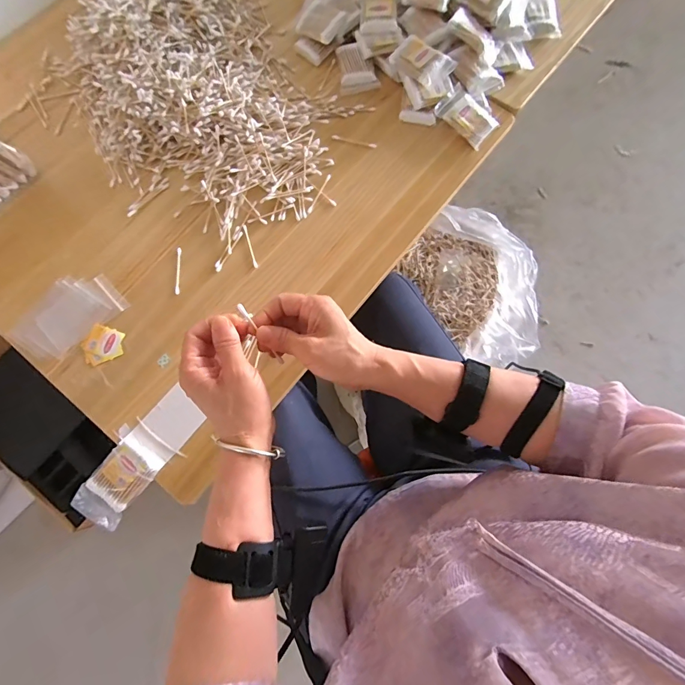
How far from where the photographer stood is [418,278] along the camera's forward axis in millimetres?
1002

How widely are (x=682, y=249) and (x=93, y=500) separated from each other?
60.18 inches

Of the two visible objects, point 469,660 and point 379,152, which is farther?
point 379,152

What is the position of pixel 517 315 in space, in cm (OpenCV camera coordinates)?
(43.5, -6.8, 91.8)

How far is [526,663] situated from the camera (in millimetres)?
161

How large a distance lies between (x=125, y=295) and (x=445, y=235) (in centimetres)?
83.2

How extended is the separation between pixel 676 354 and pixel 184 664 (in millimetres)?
1299

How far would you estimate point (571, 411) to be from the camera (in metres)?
0.31

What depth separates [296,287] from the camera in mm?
549

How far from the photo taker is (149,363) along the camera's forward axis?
0.53 meters

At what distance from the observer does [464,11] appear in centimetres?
61.0

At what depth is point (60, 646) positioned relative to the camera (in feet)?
4.53

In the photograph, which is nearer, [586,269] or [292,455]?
[292,455]

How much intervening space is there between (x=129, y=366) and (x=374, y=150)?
1.683 feet

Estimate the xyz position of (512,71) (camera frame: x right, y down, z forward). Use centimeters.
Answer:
(29.4, -47.0, 64.0)

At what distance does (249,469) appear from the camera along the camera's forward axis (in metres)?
0.30

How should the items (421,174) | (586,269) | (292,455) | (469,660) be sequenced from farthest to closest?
1. (586,269)
2. (421,174)
3. (292,455)
4. (469,660)

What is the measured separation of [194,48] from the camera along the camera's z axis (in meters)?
0.62

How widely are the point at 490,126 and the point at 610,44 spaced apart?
3.750ft

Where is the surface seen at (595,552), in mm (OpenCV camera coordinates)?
(138, 115, 202)

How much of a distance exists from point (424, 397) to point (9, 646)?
1805mm

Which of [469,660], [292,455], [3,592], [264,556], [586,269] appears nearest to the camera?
[469,660]

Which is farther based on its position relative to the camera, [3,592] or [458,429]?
[3,592]
